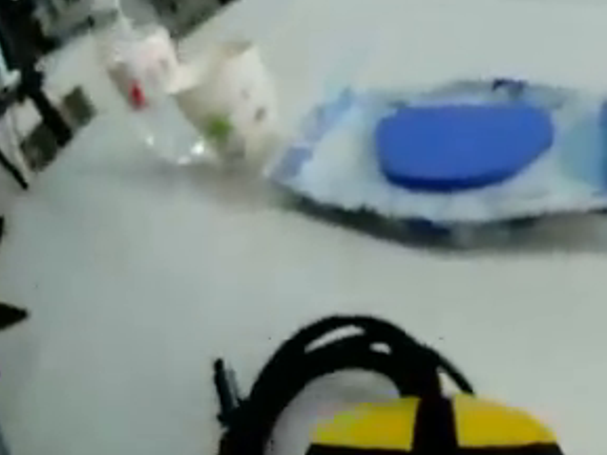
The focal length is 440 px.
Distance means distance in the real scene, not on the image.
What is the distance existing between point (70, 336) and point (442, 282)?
26.7 cm

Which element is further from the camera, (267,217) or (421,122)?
(267,217)

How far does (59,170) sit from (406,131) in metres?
0.522

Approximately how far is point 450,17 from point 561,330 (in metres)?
0.339

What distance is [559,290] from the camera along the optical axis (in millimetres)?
162

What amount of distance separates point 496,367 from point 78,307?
0.298 metres

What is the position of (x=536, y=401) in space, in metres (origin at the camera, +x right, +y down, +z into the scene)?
(0.081, 0.066, 0.138)

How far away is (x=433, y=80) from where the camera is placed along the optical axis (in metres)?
0.311

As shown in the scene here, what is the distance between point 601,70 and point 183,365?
32.4 cm

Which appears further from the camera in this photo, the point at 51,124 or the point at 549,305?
the point at 51,124

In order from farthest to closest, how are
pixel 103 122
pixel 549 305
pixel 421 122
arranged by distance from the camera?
pixel 103 122, pixel 421 122, pixel 549 305

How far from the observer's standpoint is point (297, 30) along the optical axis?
52.1cm

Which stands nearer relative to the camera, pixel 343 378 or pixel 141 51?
pixel 343 378

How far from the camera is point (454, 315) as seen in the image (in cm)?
18.0

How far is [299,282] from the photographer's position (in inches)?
9.17

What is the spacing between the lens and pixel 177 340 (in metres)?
0.244

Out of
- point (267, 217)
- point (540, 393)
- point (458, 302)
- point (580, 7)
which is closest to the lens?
point (540, 393)

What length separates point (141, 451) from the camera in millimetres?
203

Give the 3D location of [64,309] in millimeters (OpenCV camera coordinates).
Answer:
(-201, 66, 324)

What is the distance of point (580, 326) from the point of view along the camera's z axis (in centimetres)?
14.8

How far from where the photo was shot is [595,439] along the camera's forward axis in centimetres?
11.8

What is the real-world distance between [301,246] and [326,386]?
0.088 meters

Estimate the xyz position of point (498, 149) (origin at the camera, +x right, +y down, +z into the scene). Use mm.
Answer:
(99, -40, 211)
